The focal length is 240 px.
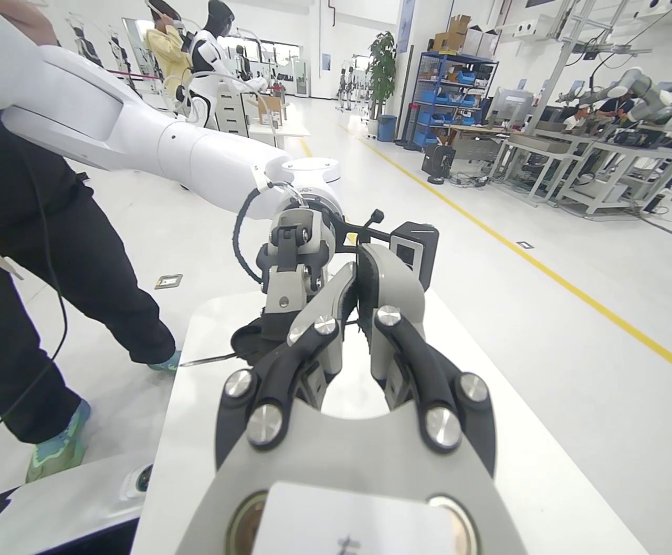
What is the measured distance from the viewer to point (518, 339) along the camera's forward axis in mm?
1406

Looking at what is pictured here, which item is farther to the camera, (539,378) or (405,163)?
(405,163)

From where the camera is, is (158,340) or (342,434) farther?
(158,340)

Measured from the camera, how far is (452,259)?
2.002 metres

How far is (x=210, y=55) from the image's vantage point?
198.3 centimetres

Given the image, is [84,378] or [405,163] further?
[405,163]

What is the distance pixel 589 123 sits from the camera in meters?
3.114

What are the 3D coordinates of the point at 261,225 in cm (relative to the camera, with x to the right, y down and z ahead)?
(-86.8, -31.0, 213.5)

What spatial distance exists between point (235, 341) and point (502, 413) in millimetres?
508

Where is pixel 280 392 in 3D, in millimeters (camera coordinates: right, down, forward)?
(-21, 37, 64)

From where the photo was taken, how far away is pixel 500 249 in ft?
7.153

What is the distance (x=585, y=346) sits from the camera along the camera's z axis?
1.414m

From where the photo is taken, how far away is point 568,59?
311.2cm

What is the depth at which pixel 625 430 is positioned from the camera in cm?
106.0

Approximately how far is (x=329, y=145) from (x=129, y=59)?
15.526ft

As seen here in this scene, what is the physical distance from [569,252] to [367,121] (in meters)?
5.290

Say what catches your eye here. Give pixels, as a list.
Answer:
- zip tie (211, 360)

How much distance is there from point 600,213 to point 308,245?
14.292 feet
